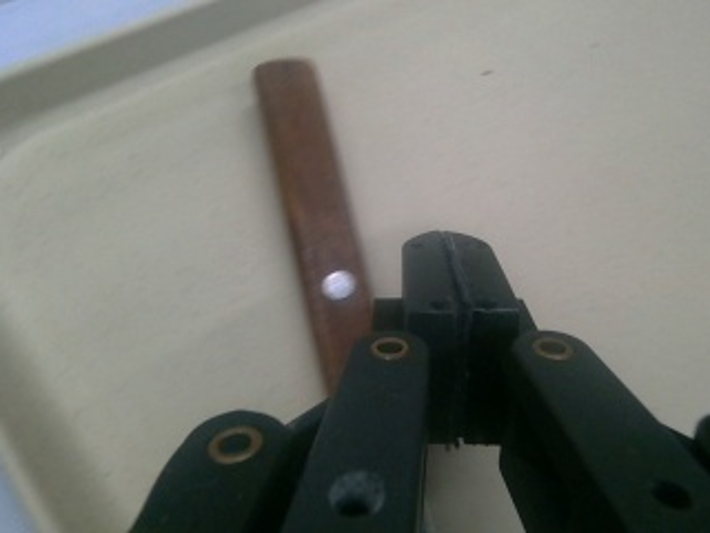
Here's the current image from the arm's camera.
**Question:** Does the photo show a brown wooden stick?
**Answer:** yes

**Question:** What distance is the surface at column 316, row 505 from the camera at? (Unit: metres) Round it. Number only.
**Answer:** 0.05

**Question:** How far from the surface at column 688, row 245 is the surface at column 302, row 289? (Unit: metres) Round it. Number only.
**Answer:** 0.11

